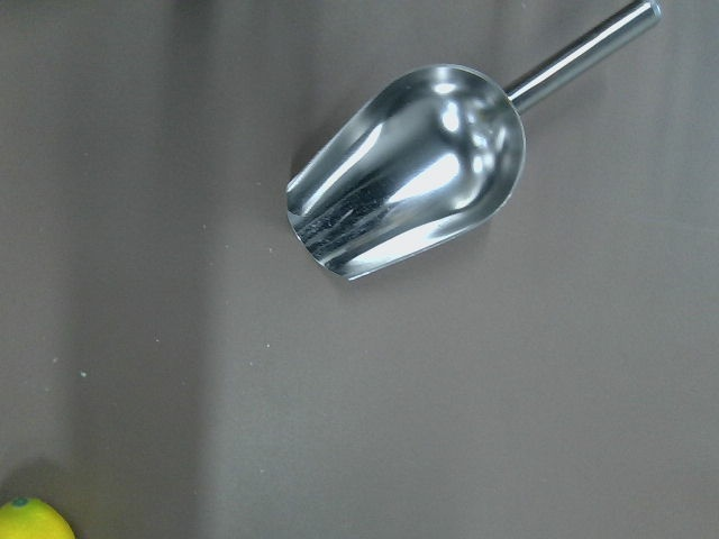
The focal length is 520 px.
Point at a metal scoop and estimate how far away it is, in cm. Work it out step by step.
Location: (422, 165)
Opposite edges: (432, 65), (520, 172)
Span in the image = √((520 - 432)² + (172 - 65)²) = 139 px
Physical span ≈ 7.9 cm
Distance from the camera = focal length · physical span / span in the image = 520 · 7.9 / 139 = 29.6 cm
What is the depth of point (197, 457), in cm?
34.7
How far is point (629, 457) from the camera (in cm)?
37.7
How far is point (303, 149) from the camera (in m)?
0.332
